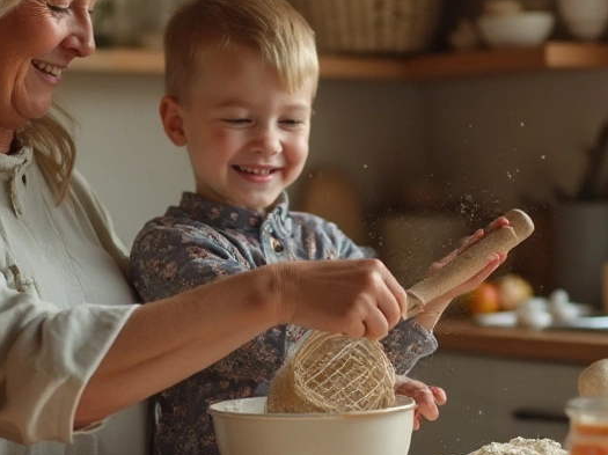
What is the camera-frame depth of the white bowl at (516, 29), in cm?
361.7
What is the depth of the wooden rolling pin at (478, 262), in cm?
154.9
